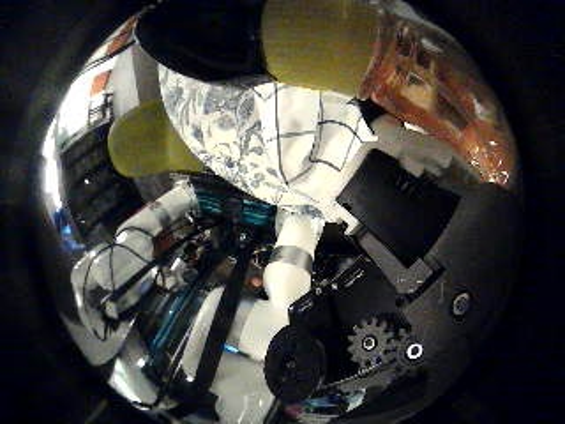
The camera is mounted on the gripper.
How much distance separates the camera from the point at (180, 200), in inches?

It's 16.4 in away.

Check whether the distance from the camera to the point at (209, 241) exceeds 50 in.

No

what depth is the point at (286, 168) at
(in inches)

Estimated at 6.2 in.

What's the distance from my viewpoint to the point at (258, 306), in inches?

Approximately 6.6 in.

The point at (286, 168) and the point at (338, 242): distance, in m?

Around 1.356 m, point to point.

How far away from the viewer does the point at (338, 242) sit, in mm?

It's 1308 mm away.

